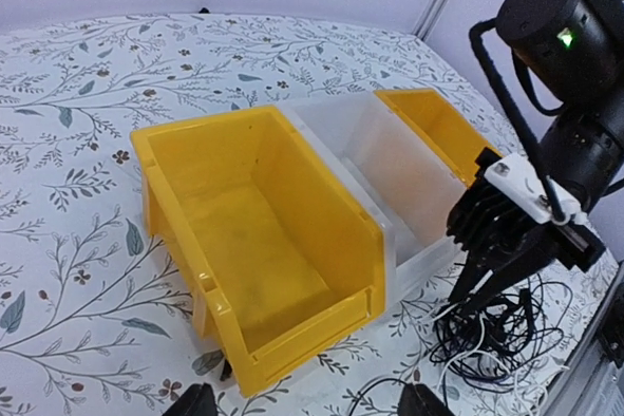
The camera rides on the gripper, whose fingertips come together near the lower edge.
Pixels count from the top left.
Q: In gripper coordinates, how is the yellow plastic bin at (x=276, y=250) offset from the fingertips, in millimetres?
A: Left by 26 millimetres, down by 60 millimetres, forward by 189 millimetres.
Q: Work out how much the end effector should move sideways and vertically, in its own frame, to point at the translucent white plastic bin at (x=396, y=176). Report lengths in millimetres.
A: Right by 87 millimetres, down by 24 millimetres.
